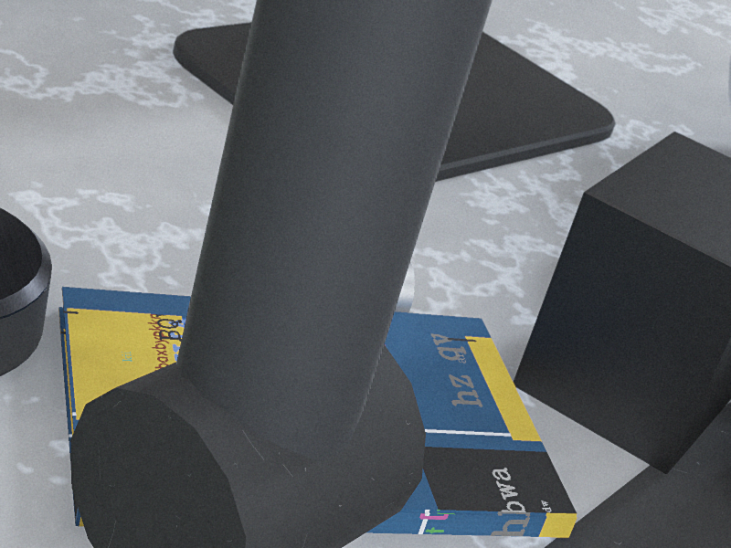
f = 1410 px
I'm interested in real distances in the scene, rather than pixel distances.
Q: distance between the point at (100,88) and the point at (514,342)? Answer: about 10.1 inches
From where the camera stands, is the point at (100,88) or the point at (336,5) closer? Answer: the point at (336,5)
Could you estimate how far the point at (308,485) is from the camera? Answer: about 12.8 inches
